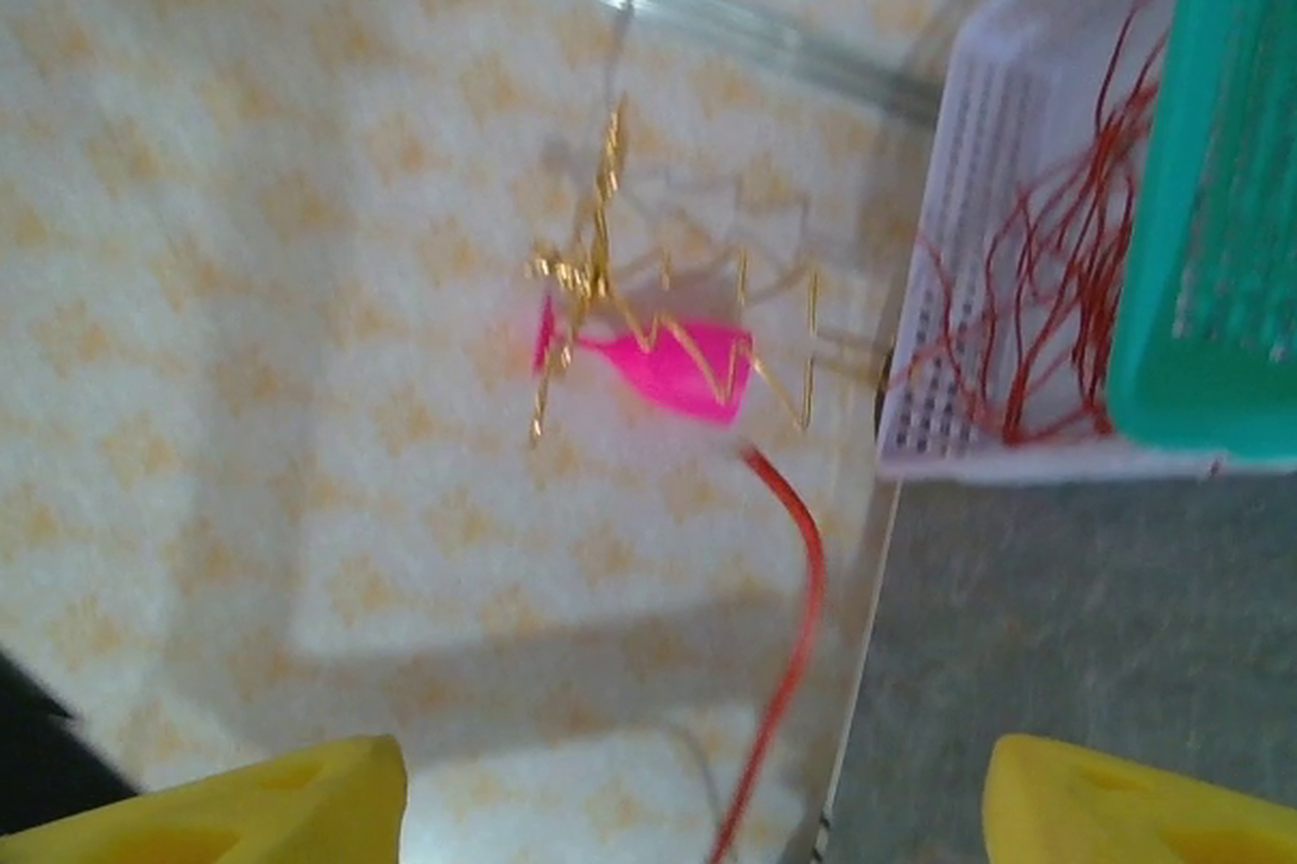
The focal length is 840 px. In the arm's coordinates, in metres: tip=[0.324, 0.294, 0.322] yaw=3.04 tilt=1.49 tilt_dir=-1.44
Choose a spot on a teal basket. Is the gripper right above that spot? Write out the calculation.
Teal basket: at (1240, 354)
Spot straight below the gripper: right of the image
Gap right in the image ~ -0.012 m
Gap up in the image ~ 0.228 m
Image right, in the arm's axes = (cos(yaw), sin(yaw)) = (cos(3.04), sin(3.04)) = (-0.995, 0.101)
Image up, in the arm's axes = (-sin(yaw), cos(yaw)) = (-0.101, -0.995)
Move = gap right * image right + gap up * image up = -0.012 * (-0.995, 0.101) + 0.228 * (-0.101, -0.995) = (-0.011, -0.228) m
New position = tip + move = (0.324, 0.294) + (-0.011, -0.228) = (0.313, 0.066) m
Length of the move = sqrt((-0.011)**2 + (-0.228)**2) = 0.228 m
Lined up (within 0.02 m)? 0.228 >= 0.02, so no
